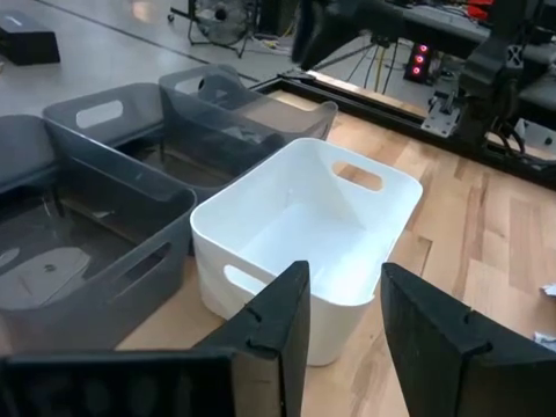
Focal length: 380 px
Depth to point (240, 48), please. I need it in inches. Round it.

165 inches.

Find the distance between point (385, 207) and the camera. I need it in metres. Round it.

0.38 metres.

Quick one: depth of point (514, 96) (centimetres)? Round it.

57 centimetres.

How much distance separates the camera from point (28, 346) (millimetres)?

209 millimetres.

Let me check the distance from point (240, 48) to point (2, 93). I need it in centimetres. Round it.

239 centimetres.

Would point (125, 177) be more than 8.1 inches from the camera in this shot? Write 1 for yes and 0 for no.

1

